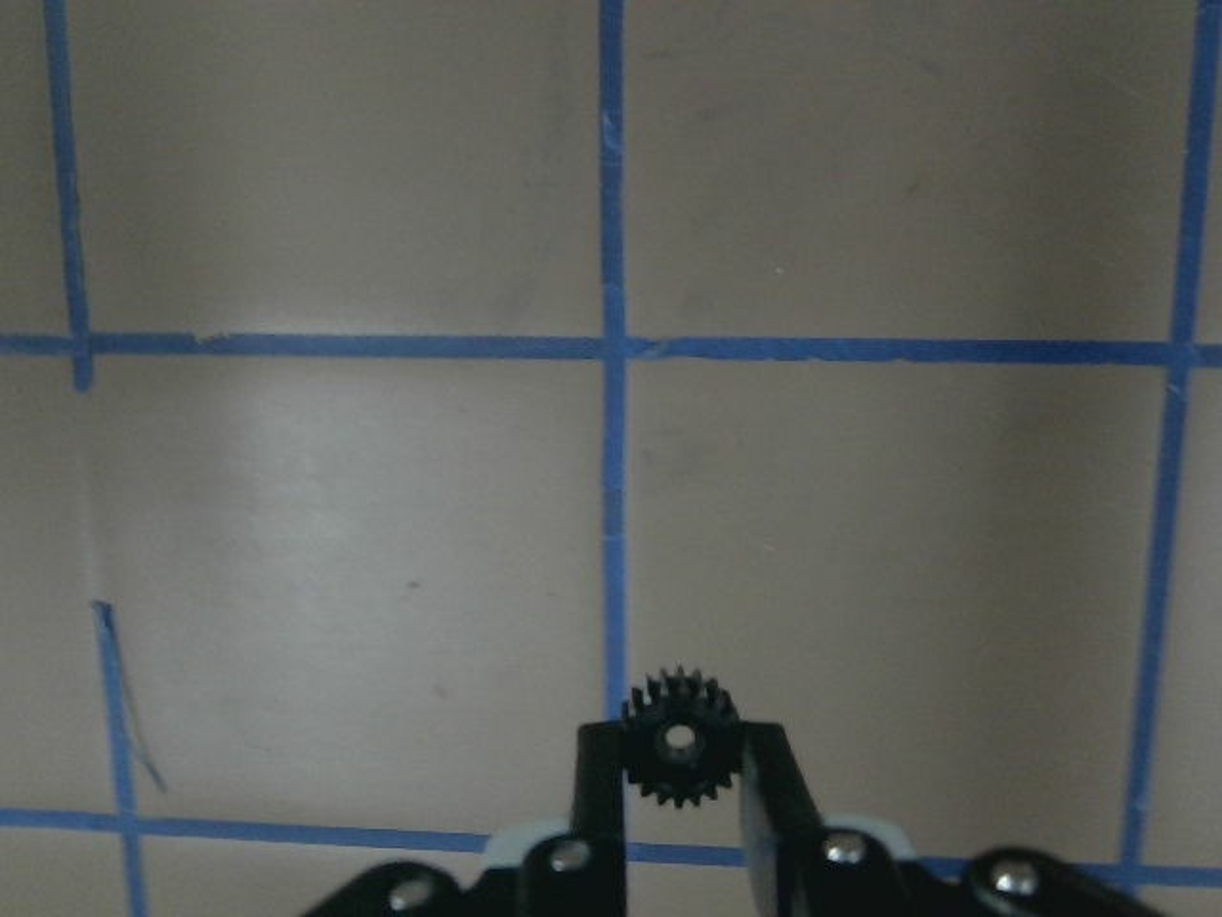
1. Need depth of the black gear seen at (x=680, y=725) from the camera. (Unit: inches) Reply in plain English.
The black gear seen at (x=680, y=725) sits 6.0 in from the camera.
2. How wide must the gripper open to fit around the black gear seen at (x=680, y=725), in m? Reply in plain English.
A grasp on the black gear seen at (x=680, y=725) requires a jaw opening of about 0.020 m.
